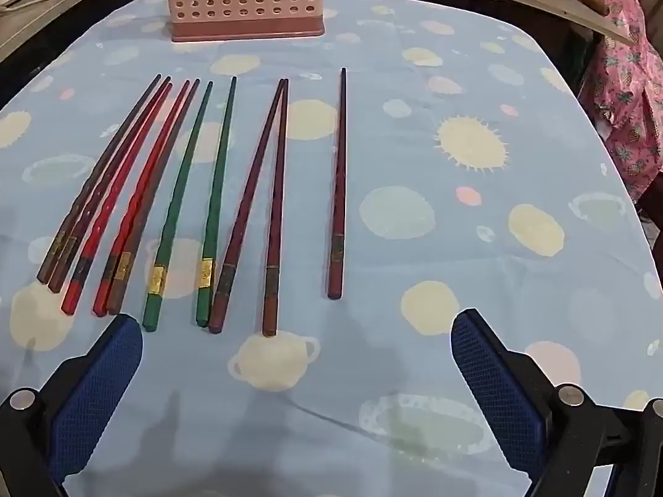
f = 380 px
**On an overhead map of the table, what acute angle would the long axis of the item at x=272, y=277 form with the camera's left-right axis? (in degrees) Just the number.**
88

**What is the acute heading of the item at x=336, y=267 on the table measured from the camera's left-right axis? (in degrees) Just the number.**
87

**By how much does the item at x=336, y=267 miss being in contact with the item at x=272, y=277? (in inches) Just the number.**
1.1

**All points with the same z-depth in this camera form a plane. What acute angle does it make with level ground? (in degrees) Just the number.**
34

